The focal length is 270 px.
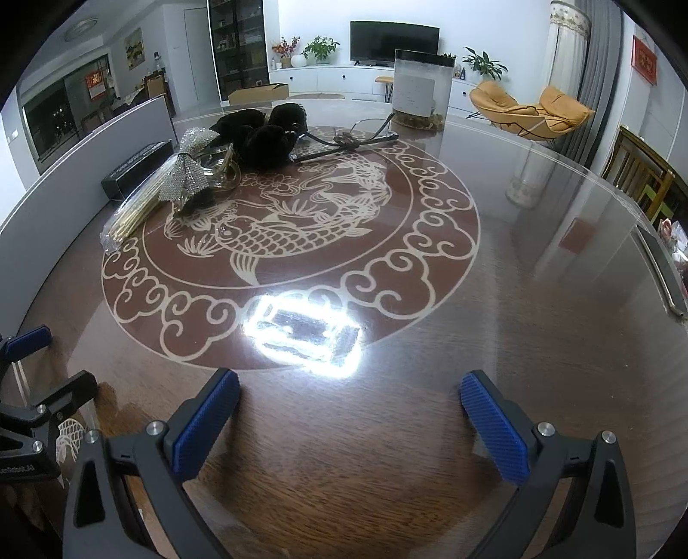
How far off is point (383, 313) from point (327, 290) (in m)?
0.034

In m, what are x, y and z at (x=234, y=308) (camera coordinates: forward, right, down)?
(0.140, -0.065, 0.009)

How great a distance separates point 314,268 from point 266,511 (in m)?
0.133

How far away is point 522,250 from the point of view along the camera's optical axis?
0.563ft

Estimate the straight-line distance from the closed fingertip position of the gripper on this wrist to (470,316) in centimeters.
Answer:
7.2

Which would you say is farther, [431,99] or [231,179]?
[431,99]

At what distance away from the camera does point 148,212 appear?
20.0 centimetres

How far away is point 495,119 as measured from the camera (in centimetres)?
130.5

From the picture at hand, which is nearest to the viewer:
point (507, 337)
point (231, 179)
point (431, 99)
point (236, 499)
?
point (236, 499)

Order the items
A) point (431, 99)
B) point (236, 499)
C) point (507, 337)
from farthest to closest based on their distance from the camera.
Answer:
point (431, 99), point (507, 337), point (236, 499)

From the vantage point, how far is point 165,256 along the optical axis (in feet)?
0.550

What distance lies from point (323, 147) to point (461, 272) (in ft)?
0.689

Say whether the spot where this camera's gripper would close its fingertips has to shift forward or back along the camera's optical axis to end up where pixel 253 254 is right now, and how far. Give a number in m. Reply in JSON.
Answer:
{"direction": "forward", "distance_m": 0.036}

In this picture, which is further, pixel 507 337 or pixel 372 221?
pixel 372 221

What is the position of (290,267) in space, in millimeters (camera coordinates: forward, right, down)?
(158, -35, -16)

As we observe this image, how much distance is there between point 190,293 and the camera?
5.76 inches

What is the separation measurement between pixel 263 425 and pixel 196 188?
0.610 ft

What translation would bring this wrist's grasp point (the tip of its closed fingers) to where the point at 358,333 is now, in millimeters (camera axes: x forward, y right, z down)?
(3, 4, -16)

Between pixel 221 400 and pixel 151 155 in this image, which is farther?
pixel 151 155

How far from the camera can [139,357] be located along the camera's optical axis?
0.119 metres

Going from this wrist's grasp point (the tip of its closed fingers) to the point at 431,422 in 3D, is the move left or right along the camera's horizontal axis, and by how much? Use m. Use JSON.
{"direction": "right", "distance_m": 0.036}

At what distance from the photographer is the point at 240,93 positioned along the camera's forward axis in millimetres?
2223

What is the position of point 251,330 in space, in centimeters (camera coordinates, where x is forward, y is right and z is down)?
(13.2, -5.1, 1.9)

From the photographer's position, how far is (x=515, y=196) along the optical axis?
0.723ft

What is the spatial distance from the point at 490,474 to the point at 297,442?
89mm

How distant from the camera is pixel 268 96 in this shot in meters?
2.254

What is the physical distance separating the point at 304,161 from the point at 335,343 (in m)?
0.203
